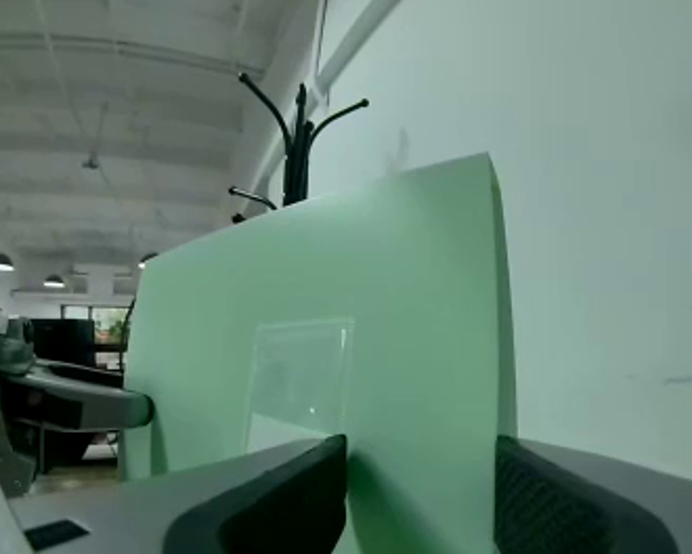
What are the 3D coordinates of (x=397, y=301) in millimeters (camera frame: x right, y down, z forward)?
(19, 9, 115)

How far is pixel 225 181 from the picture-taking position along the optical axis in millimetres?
4363

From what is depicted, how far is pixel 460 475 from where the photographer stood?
8.9 cm

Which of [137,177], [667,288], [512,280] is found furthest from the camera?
[137,177]

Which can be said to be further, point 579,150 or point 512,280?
point 512,280

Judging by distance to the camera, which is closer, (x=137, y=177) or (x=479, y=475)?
(x=479, y=475)

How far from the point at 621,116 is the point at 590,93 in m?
0.07

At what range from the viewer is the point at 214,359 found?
0.530ft

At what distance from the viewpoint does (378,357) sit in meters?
0.11

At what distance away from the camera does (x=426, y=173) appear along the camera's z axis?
0.12 metres

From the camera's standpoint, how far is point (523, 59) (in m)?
0.43

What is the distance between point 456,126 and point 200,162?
13.580 feet

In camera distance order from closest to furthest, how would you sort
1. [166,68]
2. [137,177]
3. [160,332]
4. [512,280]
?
[160,332] → [512,280] → [166,68] → [137,177]

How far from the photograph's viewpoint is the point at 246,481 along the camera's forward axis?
70mm

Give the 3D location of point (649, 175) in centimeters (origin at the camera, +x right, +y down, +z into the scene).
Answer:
(35.4, -13.0, 25.9)

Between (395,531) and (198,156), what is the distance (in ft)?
14.63

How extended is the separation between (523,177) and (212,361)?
48.4 cm

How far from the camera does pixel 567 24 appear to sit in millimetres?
346

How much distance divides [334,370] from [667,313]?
1.240ft

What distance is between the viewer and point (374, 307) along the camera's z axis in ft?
0.39

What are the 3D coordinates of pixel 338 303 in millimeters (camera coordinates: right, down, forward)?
(-3, 10, 128)

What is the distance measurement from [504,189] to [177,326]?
49.0cm

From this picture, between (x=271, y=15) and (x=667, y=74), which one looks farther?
(x=271, y=15)
